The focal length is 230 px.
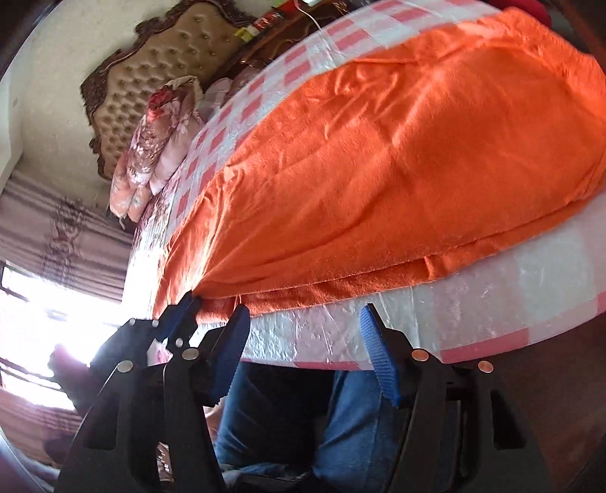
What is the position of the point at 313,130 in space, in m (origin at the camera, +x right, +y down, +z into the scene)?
(0.009, -0.116, 0.203)

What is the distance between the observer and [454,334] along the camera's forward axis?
105 mm

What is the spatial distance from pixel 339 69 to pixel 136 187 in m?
1.536

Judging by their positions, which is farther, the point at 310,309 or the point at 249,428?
the point at 249,428

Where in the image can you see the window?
[46,314]

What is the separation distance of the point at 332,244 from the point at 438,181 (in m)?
0.081

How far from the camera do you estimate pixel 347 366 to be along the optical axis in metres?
0.142

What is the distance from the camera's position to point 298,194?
198 mm

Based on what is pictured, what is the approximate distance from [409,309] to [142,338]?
0.207 m

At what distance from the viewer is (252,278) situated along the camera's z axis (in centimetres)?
18.9

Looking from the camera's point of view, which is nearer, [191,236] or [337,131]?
[337,131]

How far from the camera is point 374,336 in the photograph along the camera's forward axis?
0.096m

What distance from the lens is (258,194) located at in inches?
9.35

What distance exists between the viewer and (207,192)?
32.3 cm

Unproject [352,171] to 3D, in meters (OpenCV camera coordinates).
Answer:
(0.035, -0.059, 0.163)

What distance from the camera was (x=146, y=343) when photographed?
155 millimetres

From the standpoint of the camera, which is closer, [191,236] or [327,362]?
[327,362]

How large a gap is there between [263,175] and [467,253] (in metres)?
0.207
